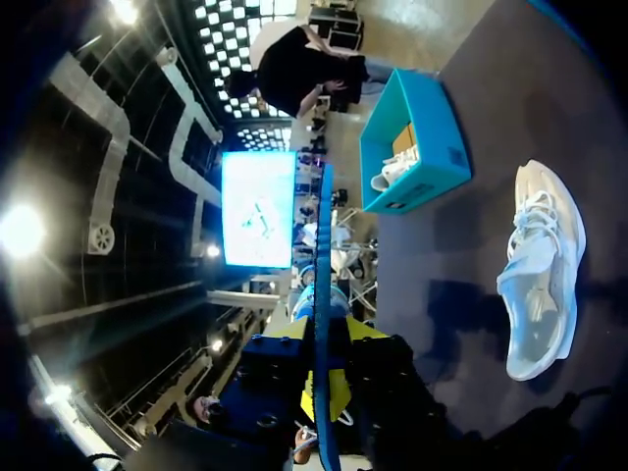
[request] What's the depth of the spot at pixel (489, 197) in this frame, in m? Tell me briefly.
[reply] The depth of the spot at pixel (489, 197) is 0.30 meters.
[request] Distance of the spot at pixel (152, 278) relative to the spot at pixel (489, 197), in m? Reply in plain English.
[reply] Straight-line distance, the spot at pixel (489, 197) to the spot at pixel (152, 278): 5.82 meters.
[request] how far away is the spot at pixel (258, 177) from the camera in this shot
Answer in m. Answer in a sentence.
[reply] The distance from the camera to the spot at pixel (258, 177) comes out to 1.58 meters.
